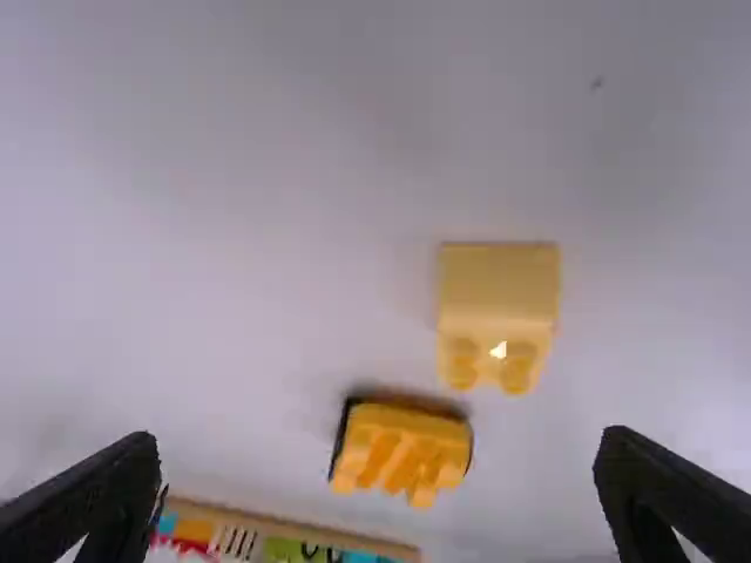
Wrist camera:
How far should I advance the hand so its fingertips are level with the yellow block @ (496, 287)? Use cm.
approximately 4.1cm
Do I correct left or right to get aligned with the yellow block @ (496, 287)?
right
wrist cam says up or down from the tool axis for the yellow block @ (496, 287)?
up
